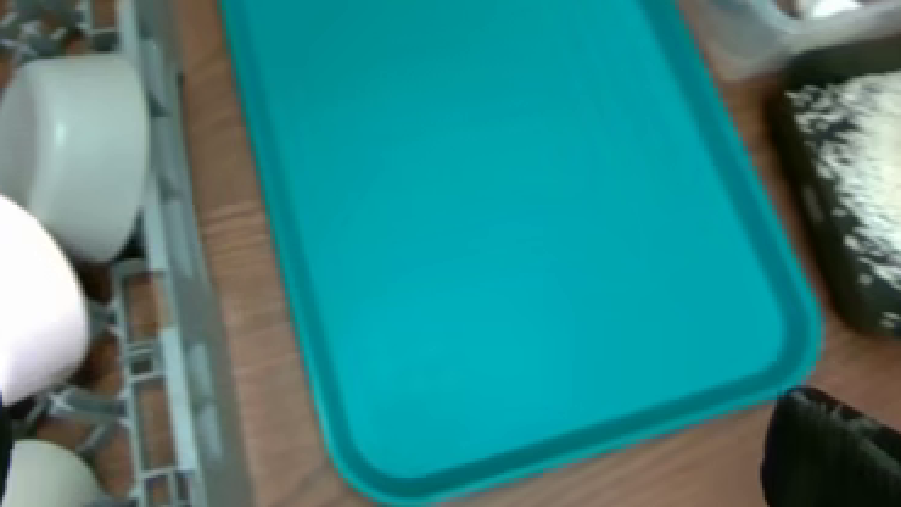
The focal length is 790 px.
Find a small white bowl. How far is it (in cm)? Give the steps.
Position in the image: (71, 123)
Endpoints: (69, 57), (69, 252)
Apparent size = 252 - 57 = 195 px
Real size ≈ 10.0 cm
Depth = focal length * real size / apparent size = 790 * 10.0 / 195 = 40.5 cm
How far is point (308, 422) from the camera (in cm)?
45.9
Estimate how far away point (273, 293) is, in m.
0.486
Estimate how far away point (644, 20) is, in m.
0.556
